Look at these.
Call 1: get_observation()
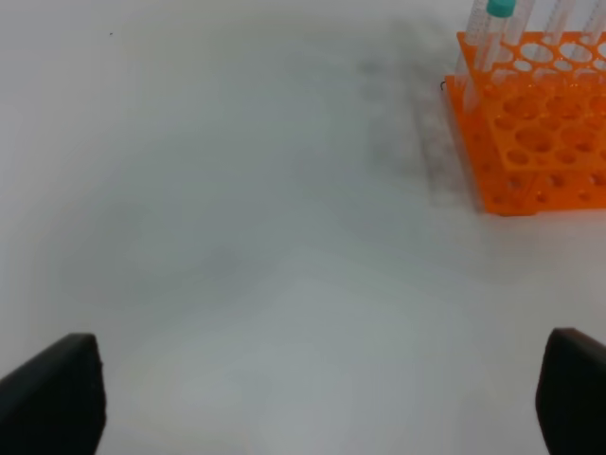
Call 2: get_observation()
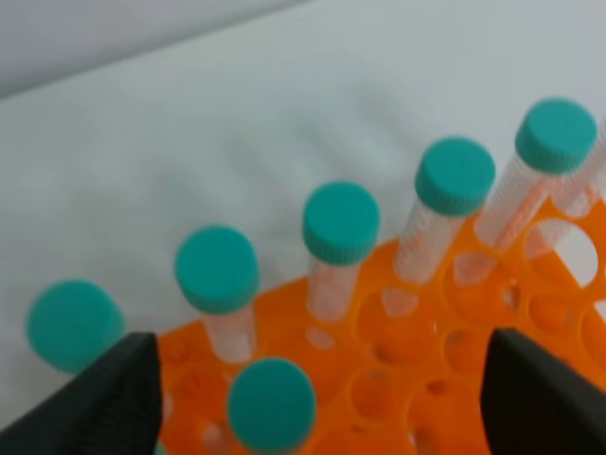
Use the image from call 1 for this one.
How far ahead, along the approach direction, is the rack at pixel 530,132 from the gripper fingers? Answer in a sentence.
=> Projected onto the approach axis, the distance from the fingertips to the rack at pixel 530,132 comes to 312 mm.
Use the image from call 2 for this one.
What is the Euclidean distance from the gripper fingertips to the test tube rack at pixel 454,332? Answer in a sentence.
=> The distance from the fingertips to the test tube rack at pixel 454,332 is 103 mm.
